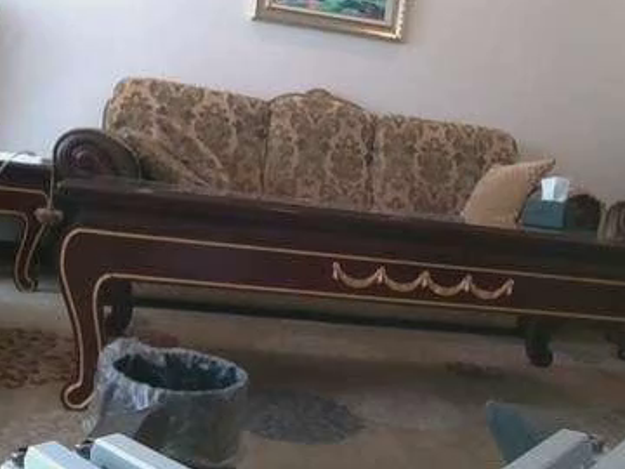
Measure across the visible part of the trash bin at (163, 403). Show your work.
Real size ≈ 21.6 cm
Opposite edges: (96, 391), (244, 419)
Size in the image = sqrt((244 - 96)^2 + (419 - 391)^2) = 151 px
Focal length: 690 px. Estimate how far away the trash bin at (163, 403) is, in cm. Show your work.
Distance from the camera = focal length * real size / size in the image = 690 * 21.6 / 151 = 98.7 cm
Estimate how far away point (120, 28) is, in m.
3.454
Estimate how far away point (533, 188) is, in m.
3.023
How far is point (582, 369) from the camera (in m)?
2.542
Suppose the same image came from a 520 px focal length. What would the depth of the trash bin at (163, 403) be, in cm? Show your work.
Distance from the camera = focal length * real size / size in the image = 520 * 21.6 / 151 = 74.4 cm
